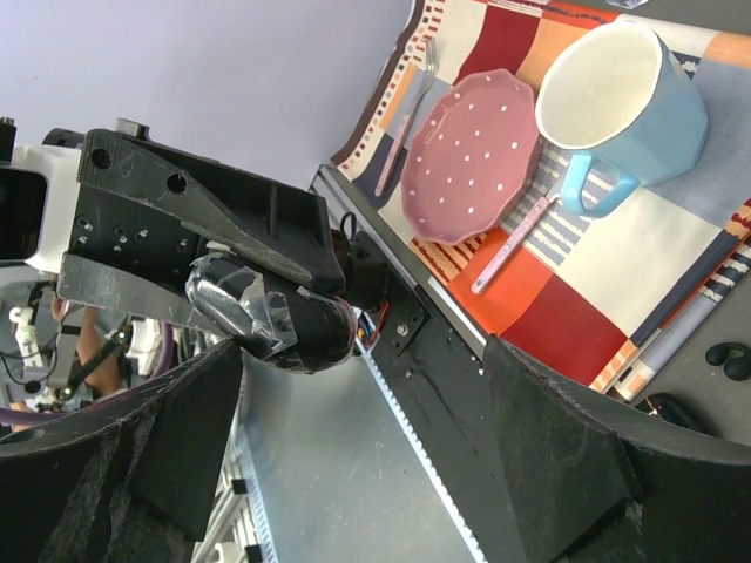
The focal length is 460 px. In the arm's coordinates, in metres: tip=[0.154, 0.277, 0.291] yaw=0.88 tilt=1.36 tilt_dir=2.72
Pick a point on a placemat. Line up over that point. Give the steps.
Placemat: at (599, 298)
Going straight down, the gripper lands at: (363, 347)
Offset right in the image: about -0.041 m (as if seen from straight overhead; perspective puts the point's pixel right of the landing spot)
Offset up in the image: about 0.087 m
Image right, in the arm's axes = (cos(yaw), sin(yaw)) = (cos(0.88), sin(0.88)) = (0.637, 0.771)
Image up, in the arm's axes = (-sin(yaw), cos(yaw)) = (-0.771, 0.637)
Move = offset right * image right + offset up * image up = -0.041 * (0.637, 0.771) + 0.087 * (-0.771, 0.637) = (-0.093, 0.024) m
New position = tip + move = (0.154, 0.277) + (-0.093, 0.024) = (0.061, 0.301) m
Distance to move = sqrt((-0.093)^2 + 0.024^2) = 0.096 m
Lined up already (within 0.02 m)? 0.096 >= 0.02, so no
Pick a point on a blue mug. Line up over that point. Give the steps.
Blue mug: at (618, 104)
Going straight down, the gripper lands at: (363, 347)
Offset right in the image: about 0.026 m
Offset up in the image: about 0.203 m
Image right, in the arm's axes = (cos(yaw), sin(yaw)) = (cos(0.88), sin(0.88)) = (0.637, 0.771)
Image up, in the arm's axes = (-sin(yaw), cos(yaw)) = (-0.771, 0.637)
Move = offset right * image right + offset up * image up = 0.026 * (0.637, 0.771) + 0.203 * (-0.771, 0.637) = (-0.140, 0.149) m
New position = tip + move = (0.154, 0.277) + (-0.140, 0.149) = (0.014, 0.426) m
Distance to move = sqrt((-0.140)^2 + 0.149^2) = 0.204 m
Lined up already (within 0.02 m)? 0.204 >= 0.02, so no
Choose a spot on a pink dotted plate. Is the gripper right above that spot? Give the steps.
Pink dotted plate: at (471, 164)
Going straight down, the gripper lands at: (363, 347)
Offset right in the image: about -0.149 m (as if seen from straight overhead; perspective puts the point's pixel right of the landing spot)
Offset up in the image: about 0.268 m
Image right, in the arm's axes = (cos(yaw), sin(yaw)) = (cos(0.88), sin(0.88)) = (0.637, 0.771)
Image up, in the arm's axes = (-sin(yaw), cos(yaw)) = (-0.771, 0.637)
Move = offset right * image right + offset up * image up = -0.149 * (0.637, 0.771) + 0.268 * (-0.771, 0.637) = (-0.302, 0.056) m
New position = tip + move = (0.154, 0.277) + (-0.302, 0.056) = (-0.148, 0.333) m
Distance to move = sqrt((-0.302)^2 + 0.056^2) = 0.307 m
Lined up (within 0.02 m)? 0.307 >= 0.02, so no
